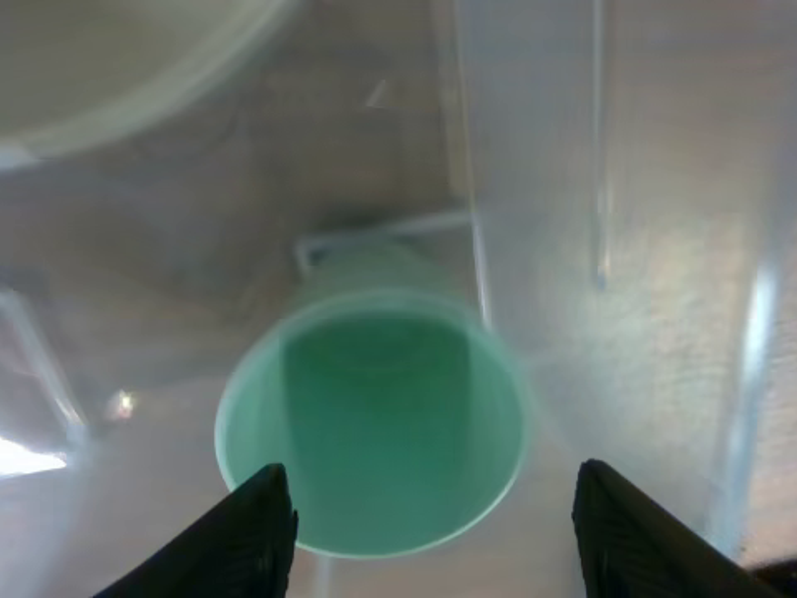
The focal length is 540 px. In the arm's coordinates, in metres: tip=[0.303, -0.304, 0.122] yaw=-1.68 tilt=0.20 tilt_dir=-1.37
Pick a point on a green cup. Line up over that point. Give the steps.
Green cup: at (377, 324)
Spot straight below the gripper: (377, 261)
Offset right in the image ≈ -0.001 m
Offset up in the image ≈ -0.023 m
Image right, in the arm's axes = (cos(yaw), sin(yaw)) = (cos(-1.68), sin(-1.68)) = (-0.109, -0.994)
Image up, in the arm's axes = (-sin(yaw), cos(yaw)) = (0.994, -0.109)
Move = offset right × image right + offset up × image up = -0.001 × (-0.109, -0.994) + (-0.023) × (0.994, -0.109) = (-0.023, 0.004) m
Goal = tip + move = (0.303, -0.304) + (-0.023, 0.004) = (0.280, -0.300) m
Distance to move = √((-0.023)² + 0.004²) = 0.023 m
Lined up before the move (within 0.02 m)? 0.023 ≥ 0.02, so no
